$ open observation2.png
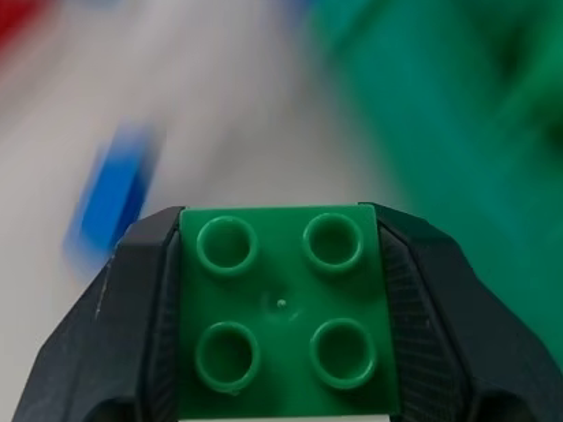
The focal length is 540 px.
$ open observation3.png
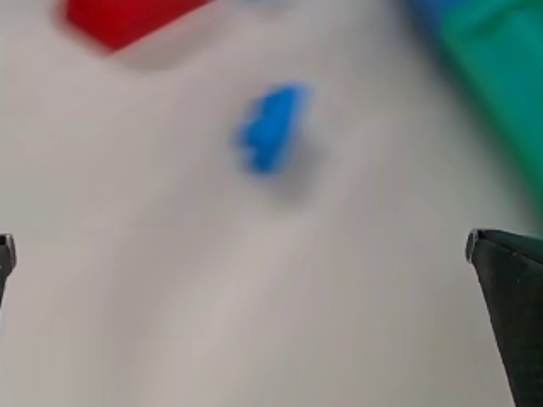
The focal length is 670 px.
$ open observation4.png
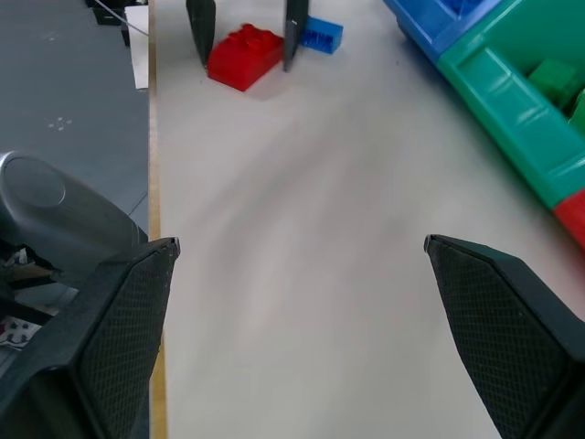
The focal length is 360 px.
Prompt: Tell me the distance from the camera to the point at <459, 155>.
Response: Approximately 217 millimetres.

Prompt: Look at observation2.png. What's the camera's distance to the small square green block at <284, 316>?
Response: Approximately 82 millimetres.

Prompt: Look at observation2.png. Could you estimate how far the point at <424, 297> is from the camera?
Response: Approximately 70 millimetres.

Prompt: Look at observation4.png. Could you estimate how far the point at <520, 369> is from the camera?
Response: Approximately 64 millimetres.

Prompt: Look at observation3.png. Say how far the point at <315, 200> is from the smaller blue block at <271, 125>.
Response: Approximately 28 millimetres.

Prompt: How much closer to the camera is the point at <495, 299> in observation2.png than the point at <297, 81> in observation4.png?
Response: 187 millimetres.

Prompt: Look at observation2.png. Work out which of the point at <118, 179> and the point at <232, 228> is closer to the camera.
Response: The point at <232, 228>.

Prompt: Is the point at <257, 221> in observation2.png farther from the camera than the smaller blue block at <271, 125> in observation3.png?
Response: No.

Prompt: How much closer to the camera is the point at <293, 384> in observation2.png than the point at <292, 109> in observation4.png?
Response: 157 millimetres.

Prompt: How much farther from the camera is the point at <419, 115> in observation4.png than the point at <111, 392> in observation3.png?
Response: 75 millimetres.

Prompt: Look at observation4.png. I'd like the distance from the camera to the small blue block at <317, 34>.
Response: Approximately 271 millimetres.

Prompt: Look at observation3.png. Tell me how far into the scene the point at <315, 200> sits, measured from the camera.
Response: Approximately 219 millimetres.

